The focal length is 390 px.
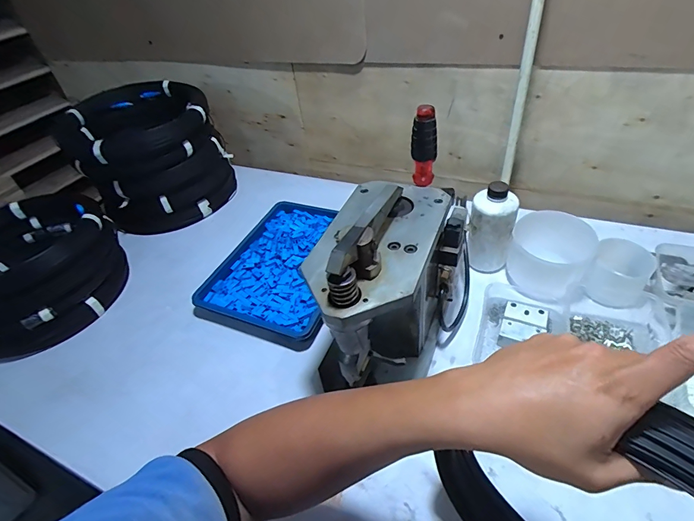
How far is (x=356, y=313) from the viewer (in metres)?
0.388

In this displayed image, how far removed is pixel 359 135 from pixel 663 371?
85.6 centimetres

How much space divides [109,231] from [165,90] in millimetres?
373

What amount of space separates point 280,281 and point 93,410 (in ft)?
1.157

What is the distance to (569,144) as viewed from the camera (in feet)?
2.619

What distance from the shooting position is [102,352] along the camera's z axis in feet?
2.170

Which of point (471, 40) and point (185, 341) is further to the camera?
point (471, 40)

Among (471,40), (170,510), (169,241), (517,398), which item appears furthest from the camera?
(169,241)

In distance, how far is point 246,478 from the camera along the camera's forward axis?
0.304 m

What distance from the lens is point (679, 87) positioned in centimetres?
66.2

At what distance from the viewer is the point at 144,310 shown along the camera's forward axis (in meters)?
0.707

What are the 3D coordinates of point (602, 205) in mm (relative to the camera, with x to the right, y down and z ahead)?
(570, -122, 858)

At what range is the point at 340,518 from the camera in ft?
1.452

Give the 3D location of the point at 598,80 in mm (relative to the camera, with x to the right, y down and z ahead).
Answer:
(459, -329, 705)

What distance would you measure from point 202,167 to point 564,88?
0.748 m

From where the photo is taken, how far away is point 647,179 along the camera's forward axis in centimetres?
78.7

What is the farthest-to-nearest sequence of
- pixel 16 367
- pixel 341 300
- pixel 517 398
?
pixel 16 367 > pixel 341 300 > pixel 517 398

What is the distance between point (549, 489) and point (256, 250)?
1.973 feet

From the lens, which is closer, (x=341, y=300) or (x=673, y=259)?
(x=341, y=300)

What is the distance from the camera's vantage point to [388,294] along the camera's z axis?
0.398 meters

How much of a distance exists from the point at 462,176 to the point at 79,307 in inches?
33.43

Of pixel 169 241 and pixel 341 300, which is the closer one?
pixel 341 300

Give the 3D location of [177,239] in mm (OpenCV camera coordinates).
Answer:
(-380, -47, 866)
